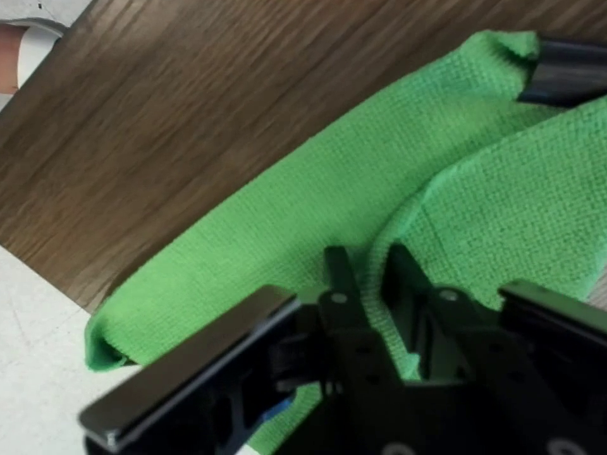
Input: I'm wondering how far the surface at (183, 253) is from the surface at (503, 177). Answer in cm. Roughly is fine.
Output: 12 cm or so.
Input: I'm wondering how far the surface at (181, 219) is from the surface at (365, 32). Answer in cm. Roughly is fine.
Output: 9 cm or so.
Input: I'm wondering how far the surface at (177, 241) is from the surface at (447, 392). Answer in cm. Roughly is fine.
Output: 11 cm or so.
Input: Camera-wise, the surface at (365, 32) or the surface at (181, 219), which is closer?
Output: The surface at (365, 32) is the nearer one.
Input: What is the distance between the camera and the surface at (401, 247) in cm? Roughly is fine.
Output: It's about 16 cm away.
